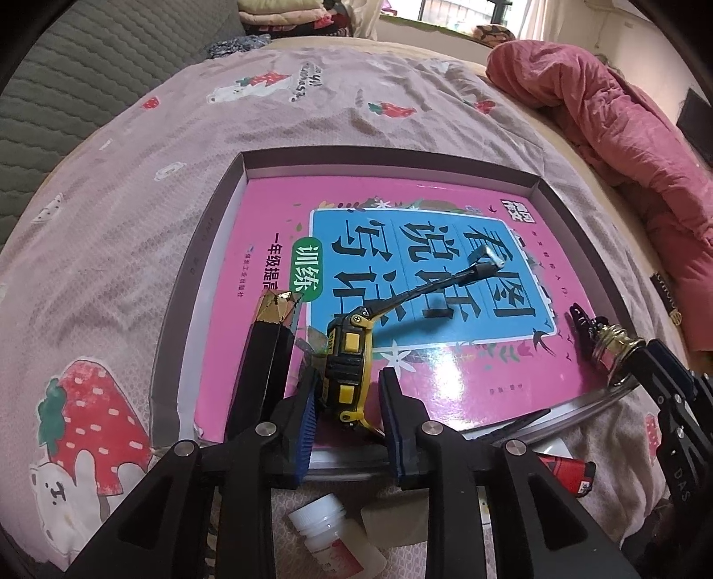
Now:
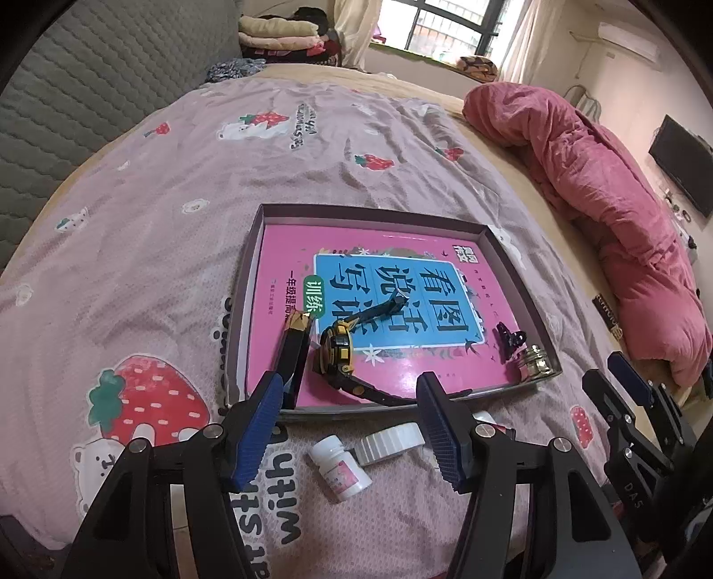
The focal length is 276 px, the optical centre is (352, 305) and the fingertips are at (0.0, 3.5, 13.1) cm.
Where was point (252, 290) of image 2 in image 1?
[218, 262]
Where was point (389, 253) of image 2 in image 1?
[418, 206]
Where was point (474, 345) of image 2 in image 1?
[544, 338]
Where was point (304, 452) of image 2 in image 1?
[284, 511]
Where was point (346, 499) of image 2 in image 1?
out of view
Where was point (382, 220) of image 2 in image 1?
[406, 165]
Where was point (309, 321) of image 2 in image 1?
[292, 306]
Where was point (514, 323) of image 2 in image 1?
[588, 304]
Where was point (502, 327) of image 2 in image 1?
[578, 310]
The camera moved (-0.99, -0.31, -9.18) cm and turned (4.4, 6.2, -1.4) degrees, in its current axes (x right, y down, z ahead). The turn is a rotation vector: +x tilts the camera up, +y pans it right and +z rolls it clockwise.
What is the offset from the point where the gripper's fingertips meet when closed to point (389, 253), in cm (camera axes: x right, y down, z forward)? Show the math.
Match in image 1: (418, 206)
Lens distortion: too large to triangulate
Depth ≈ 31.2 cm
Right of the camera ≈ 4.3 cm
Down from the camera ≈ -6.0 cm
Offset = (right, down, depth) - fingertips = (4.3, -6.0, 31.2) - (0.0, 3.5, 13.1) = (4.3, -9.5, 18.1) cm
Is that point where the fingertips would close? no
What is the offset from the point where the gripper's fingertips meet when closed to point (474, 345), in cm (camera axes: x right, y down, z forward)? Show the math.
Match in image 1: (544, 338)
Lens distortion: too large to triangulate
Depth ≈ 25.4 cm
Right of the camera ≈ 12.2 cm
Down from the camera ≈ 4.0 cm
Offset = (right, down, depth) - fingertips = (12.2, 4.0, 25.4) - (0.0, 3.5, 13.1) = (12.2, 0.5, 12.3) cm
Is that point where the fingertips would close? no
